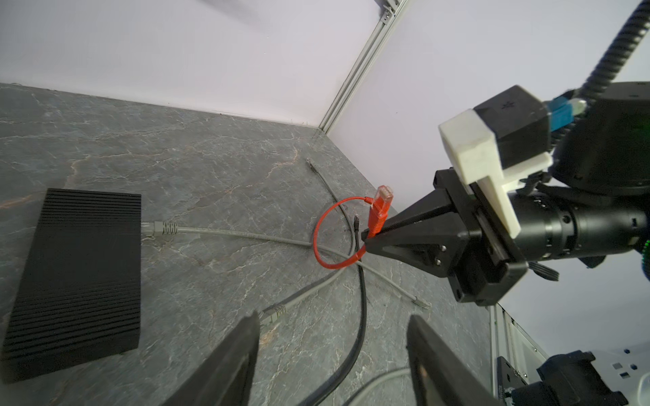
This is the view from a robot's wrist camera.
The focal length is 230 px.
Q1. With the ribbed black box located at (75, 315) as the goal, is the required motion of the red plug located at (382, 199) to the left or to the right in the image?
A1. left

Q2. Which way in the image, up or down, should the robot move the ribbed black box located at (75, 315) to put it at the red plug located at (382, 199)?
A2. up

